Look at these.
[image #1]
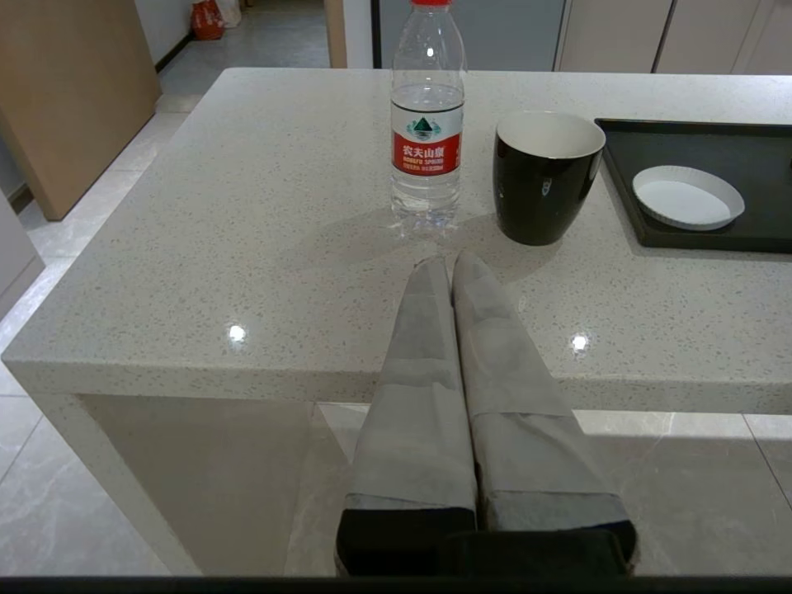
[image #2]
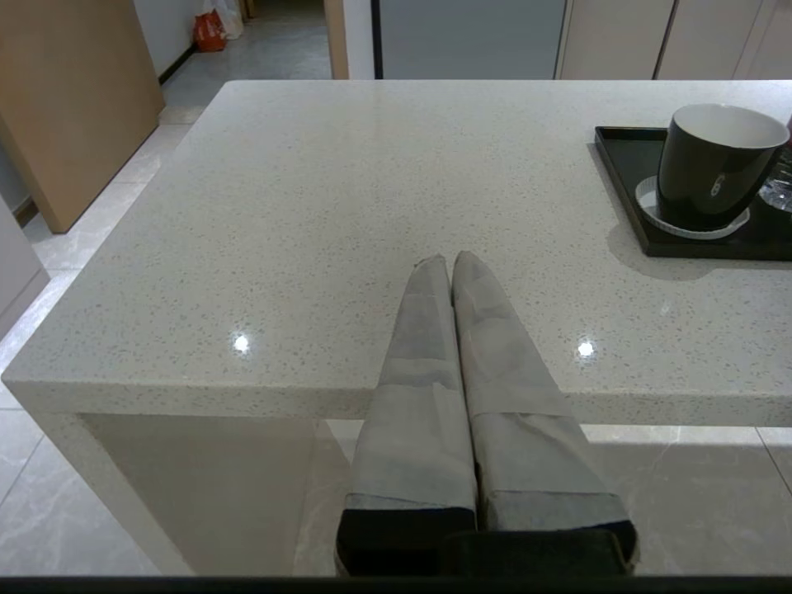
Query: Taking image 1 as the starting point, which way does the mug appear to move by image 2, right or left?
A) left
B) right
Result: B) right
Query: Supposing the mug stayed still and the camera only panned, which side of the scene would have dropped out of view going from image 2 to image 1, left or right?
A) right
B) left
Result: B) left
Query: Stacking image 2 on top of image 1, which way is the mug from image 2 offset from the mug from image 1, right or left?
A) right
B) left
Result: A) right
